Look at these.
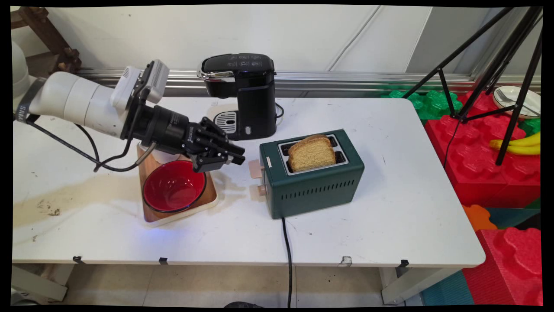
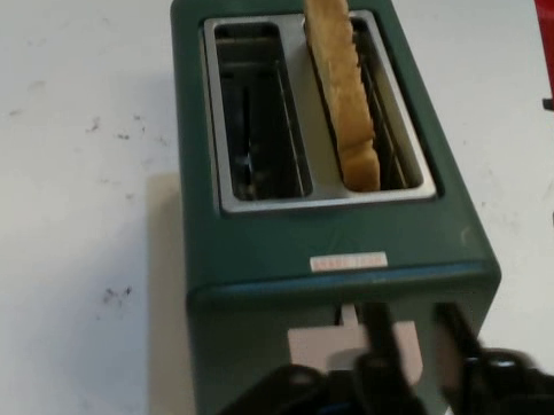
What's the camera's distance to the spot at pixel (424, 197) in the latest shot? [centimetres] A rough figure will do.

The spot at pixel (424, 197) in the latest shot sits about 30 centimeters away.

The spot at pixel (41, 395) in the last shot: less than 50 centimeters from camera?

yep

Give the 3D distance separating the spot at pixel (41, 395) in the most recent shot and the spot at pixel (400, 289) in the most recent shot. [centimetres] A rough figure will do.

Close to 25 centimeters.

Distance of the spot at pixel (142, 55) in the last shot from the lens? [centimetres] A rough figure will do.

It's 63 centimeters away.

